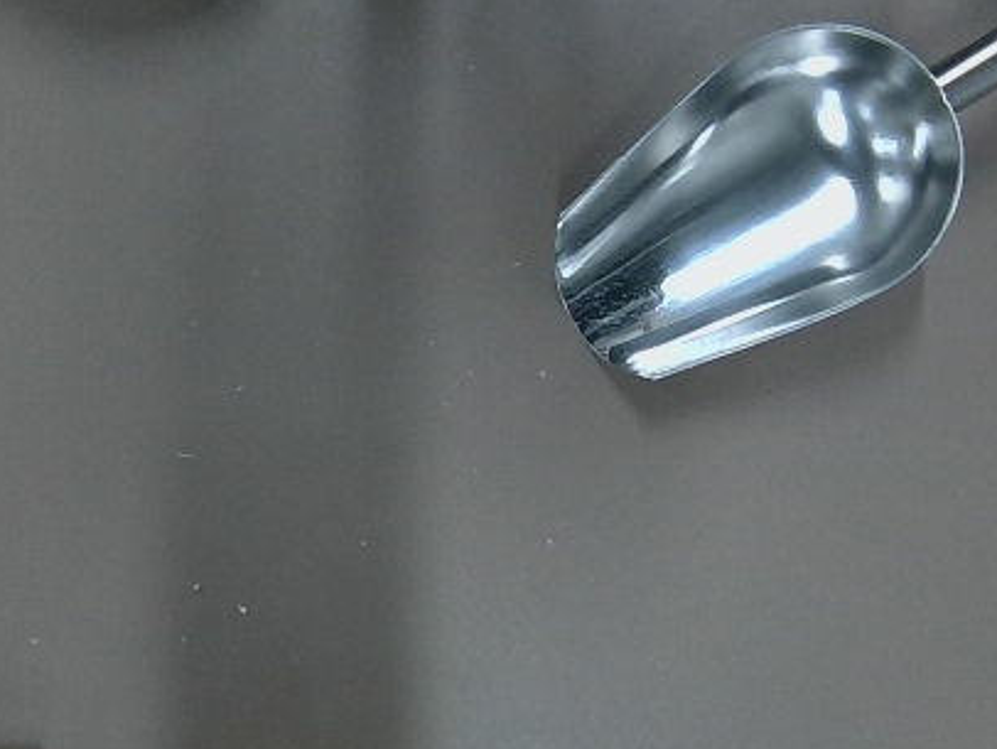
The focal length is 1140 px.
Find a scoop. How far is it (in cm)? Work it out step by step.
Position in the image: (794, 185)
Opposite edges: (804, 27), (949, 221)
Span in pixels = sqrt((949 - 804)^2 + (221 - 27)^2) = 242 px
Physical span: about 8.7 cm
Distance from the camera = focal length * physical span / span in pixels = 1140 * 8.7 / 242 = 41.0 cm
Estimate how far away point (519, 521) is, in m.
0.427
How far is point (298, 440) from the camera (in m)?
0.430
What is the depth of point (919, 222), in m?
0.400
